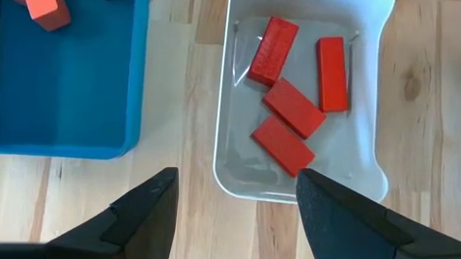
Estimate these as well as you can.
Would moving the orange block at <45, 4> left or right bring it to the horizontal centre of the image?
a) right b) left
-> a) right
The orange block at <45, 4> stays put; if you carried the red block at <280, 33> there, would you move it right or left across the image?
a) right b) left
-> b) left
